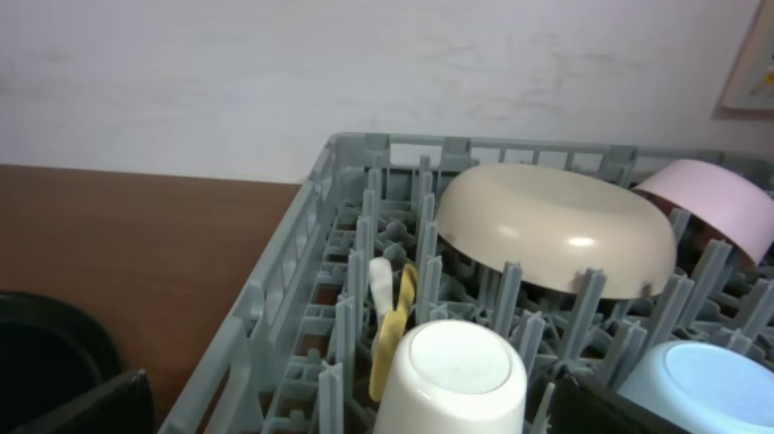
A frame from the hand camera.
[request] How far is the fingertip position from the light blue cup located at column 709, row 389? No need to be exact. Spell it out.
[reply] Seventeen centimetres.
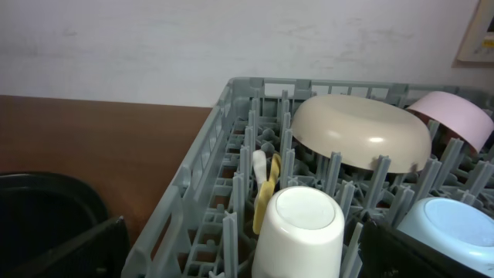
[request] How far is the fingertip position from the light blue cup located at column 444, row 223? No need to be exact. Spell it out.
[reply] Seventeen centimetres.
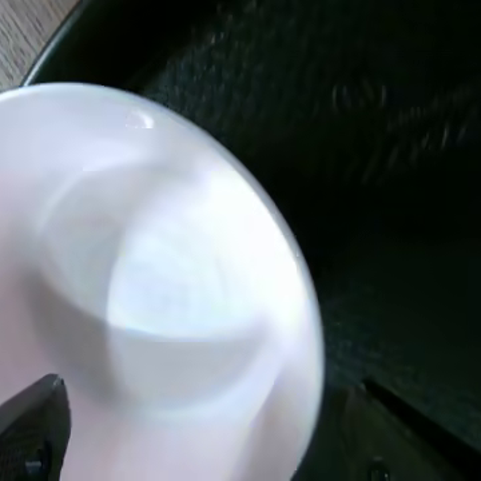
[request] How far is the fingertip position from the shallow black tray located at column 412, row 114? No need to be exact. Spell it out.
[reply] Nine centimetres.
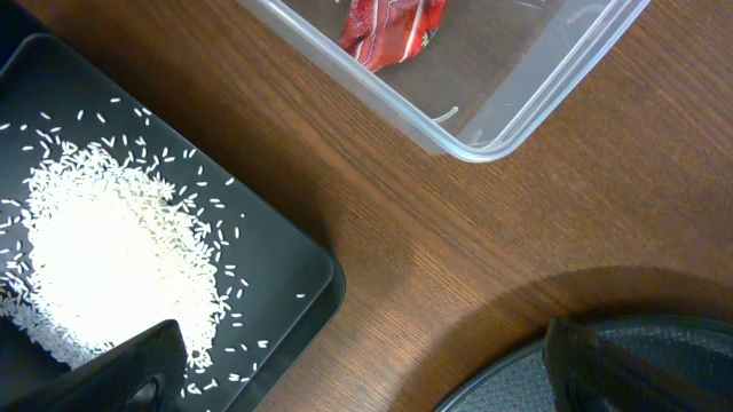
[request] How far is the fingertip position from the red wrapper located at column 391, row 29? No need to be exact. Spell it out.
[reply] Eighteen centimetres.
